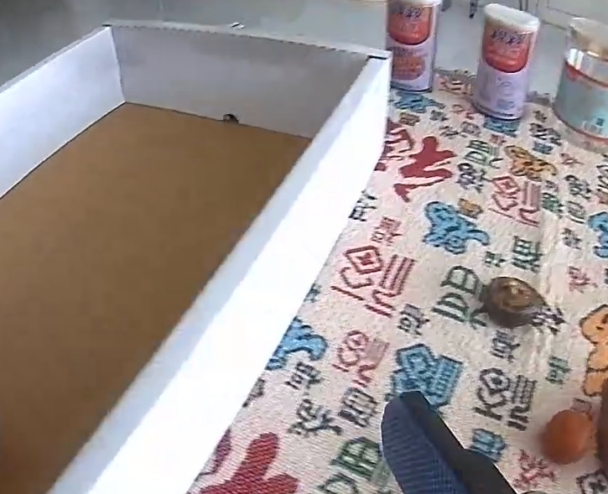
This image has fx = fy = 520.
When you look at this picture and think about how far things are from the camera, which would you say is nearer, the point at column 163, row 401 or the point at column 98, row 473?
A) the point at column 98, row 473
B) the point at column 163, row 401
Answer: A
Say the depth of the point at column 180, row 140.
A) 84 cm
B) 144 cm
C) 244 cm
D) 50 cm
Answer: D
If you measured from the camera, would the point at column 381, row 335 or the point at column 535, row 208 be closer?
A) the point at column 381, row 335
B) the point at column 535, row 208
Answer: A
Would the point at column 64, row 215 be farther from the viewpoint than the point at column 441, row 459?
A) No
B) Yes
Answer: B
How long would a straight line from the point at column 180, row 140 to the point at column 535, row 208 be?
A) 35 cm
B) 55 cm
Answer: A
